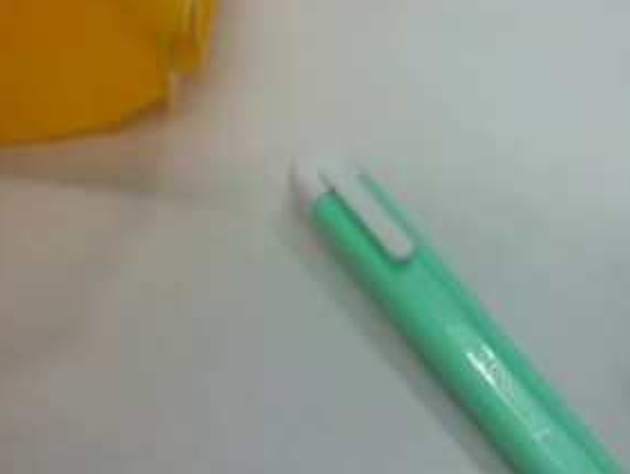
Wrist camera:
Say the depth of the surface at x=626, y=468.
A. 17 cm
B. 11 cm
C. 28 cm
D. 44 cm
C. 28 cm
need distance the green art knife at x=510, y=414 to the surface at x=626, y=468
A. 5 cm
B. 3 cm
B. 3 cm
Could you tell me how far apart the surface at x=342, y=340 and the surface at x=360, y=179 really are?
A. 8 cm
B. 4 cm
B. 4 cm
